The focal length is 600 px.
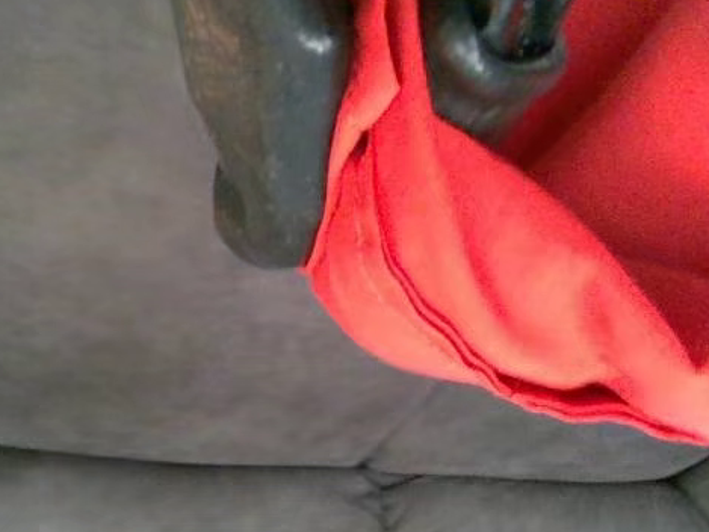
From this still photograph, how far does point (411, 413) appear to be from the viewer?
654mm

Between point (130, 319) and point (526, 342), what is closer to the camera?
point (526, 342)

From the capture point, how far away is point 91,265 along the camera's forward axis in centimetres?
41.1

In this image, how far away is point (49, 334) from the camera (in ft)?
1.50

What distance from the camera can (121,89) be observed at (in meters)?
0.34

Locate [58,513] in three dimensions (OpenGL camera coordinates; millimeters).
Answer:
(-299, -250, -582)

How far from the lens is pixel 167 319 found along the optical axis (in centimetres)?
45.8

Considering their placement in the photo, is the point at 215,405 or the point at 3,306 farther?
the point at 215,405

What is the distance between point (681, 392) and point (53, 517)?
2.171 ft

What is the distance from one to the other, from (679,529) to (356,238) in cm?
97.2

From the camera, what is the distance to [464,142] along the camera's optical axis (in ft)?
0.20

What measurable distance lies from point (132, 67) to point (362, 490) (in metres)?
0.58

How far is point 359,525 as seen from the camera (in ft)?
2.37

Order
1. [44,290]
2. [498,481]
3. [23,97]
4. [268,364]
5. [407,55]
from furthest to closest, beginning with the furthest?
[498,481] > [268,364] > [44,290] > [23,97] > [407,55]

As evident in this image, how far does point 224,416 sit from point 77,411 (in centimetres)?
13.5

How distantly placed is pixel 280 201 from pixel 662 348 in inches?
1.68

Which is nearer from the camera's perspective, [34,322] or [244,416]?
[34,322]

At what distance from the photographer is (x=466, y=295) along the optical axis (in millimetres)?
61

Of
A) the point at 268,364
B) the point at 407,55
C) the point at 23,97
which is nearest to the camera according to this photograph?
the point at 407,55

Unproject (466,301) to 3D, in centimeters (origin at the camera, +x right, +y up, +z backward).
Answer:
(1.1, -0.4, -6.1)

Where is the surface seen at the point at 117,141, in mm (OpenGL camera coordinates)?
(-143, 75, -358)

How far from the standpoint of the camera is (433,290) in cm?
6.3

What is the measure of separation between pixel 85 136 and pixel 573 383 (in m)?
0.35
